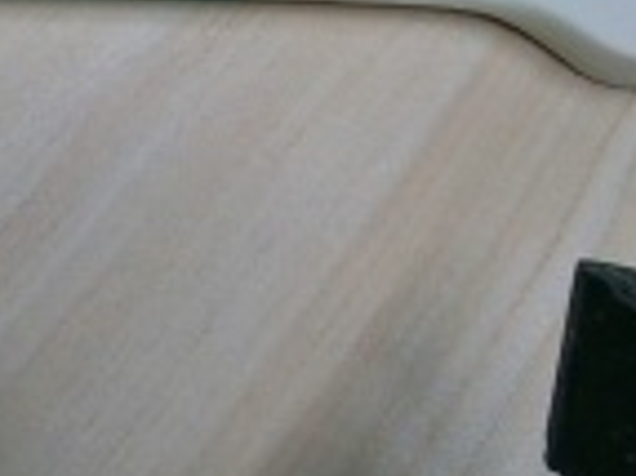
Depth to the spot at pixel (2, 153), please. Use a full sentence.
=> The camera sees the spot at pixel (2, 153) at a depth of 5.0 inches.
Estimate how far from the lens the spot at pixel (371, 375) is. Use a full sentence.
=> From the viewpoint of this photo, the spot at pixel (371, 375) is 5.1 inches away.
Work out how far the spot at pixel (527, 113) is from the spot at pixel (2, 153). Use a full sentence.
=> Measured point to point, the spot at pixel (527, 113) and the spot at pixel (2, 153) are 3.1 inches apart.
Calculate the distance from the spot at pixel (68, 42) to the spot at pixel (108, 322). Use a full sentence.
=> In the real scene, the spot at pixel (68, 42) and the spot at pixel (108, 322) are separated by 1.7 inches, point to point.
Depth of the spot at pixel (135, 117) from the viewer? Use a full sentence.
=> The distance from the camera to the spot at pixel (135, 117) comes out to 5.3 inches.
Tell me the distance from the viewpoint to the spot at pixel (108, 322). Use a full sentence.
=> The camera is separated from the spot at pixel (108, 322) by 4.8 inches.
Distance of the spot at pixel (55, 375) from camera < 1.9 inches?
=> No.
i need the depth for the spot at pixel (68, 42)
Use a full sentence.
=> In camera coordinates, the spot at pixel (68, 42) has a depth of 5.4 inches.
